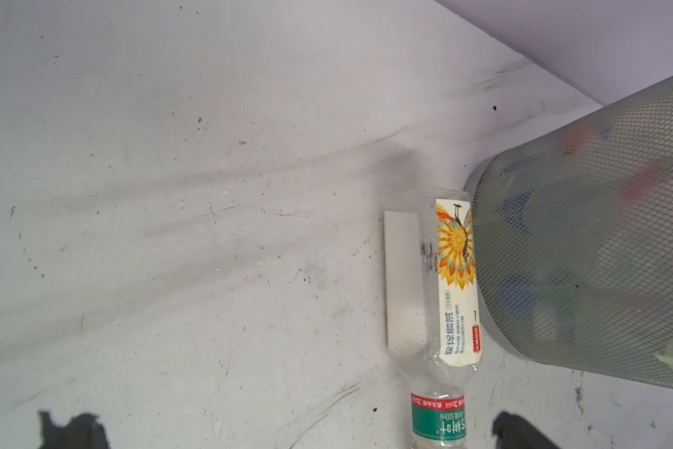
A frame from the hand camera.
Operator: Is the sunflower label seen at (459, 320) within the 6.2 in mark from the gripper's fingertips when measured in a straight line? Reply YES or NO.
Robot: NO
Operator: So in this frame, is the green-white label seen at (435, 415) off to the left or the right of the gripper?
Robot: Right
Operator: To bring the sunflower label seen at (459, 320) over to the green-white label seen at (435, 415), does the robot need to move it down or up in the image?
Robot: Down
